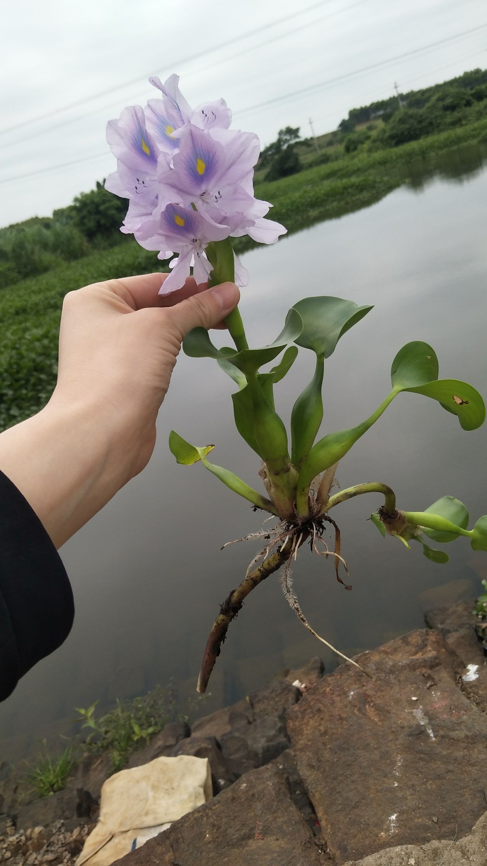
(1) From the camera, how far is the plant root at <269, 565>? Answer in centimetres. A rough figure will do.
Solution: 37
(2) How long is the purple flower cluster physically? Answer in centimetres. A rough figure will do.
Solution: 9
